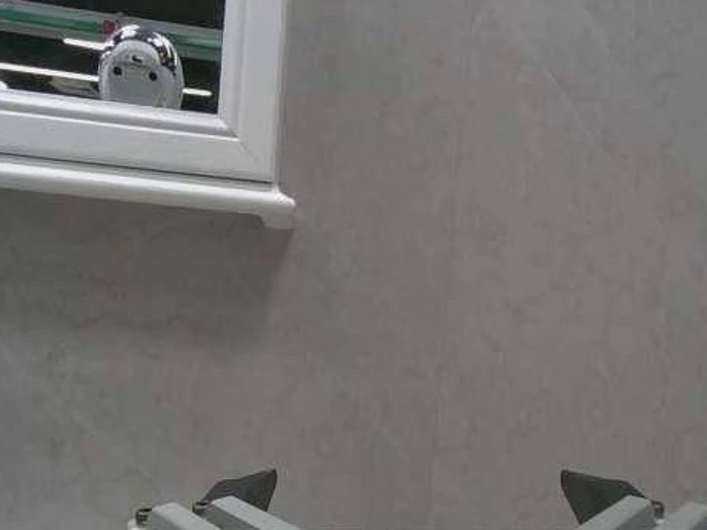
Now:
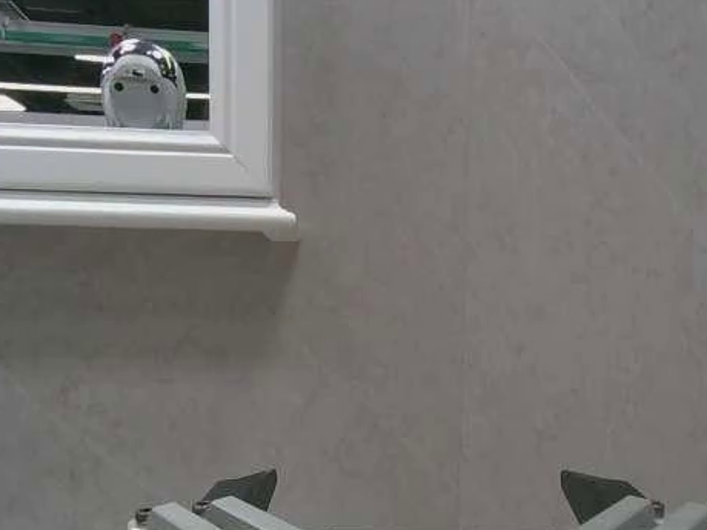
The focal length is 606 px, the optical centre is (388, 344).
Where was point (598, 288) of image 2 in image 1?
[575, 294]
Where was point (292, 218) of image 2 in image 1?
[292, 204]
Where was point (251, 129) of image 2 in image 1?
[258, 117]
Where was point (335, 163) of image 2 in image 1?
[333, 158]
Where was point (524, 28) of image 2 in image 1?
[520, 45]
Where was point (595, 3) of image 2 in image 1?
[587, 27]
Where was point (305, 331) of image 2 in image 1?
[293, 316]
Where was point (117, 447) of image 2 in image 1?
[101, 419]
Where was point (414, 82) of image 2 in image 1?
[413, 86]
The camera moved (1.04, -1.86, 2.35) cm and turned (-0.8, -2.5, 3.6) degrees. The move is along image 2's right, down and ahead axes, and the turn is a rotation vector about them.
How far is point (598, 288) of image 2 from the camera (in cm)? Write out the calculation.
Same point in image 1: (575, 294)
Lens distortion: small
With the camera's turn undone = (575, 294) rotated by (0.8, 2.5, -3.6) degrees = (601, 272)
Disparity in y = 272 - 288 = -16 px
Pixels from centre = 272 - 344 = -72 px
Depth = (focal length · move down - pixels from centre · move ahead) / disparity = (606 · (-1.86) - (-72) · 2.35) / (-16) = (-1127.16 - (-169.2)) / (-16) = -957.96 / (-16) = 59.9 cm
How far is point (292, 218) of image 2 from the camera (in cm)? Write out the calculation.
Same point in image 1: (292, 204)
Lens distortion: small
With the camera's turn undone = (292, 204) rotated by (0.8, 2.5, -3.6) degrees = (310, 201)
Disparity in x = 310 - 292 = 18 px
Pixels from centre = 310 - 388 = -78 px
Depth = (focal length · move right - pixels from centre · move ahead) / disparity = (606 · 1.04 - (-78) · 2.35) / 18 = (630.24 - (-183.3)) / 18 = 813.54 / 18 = 45.2 cm
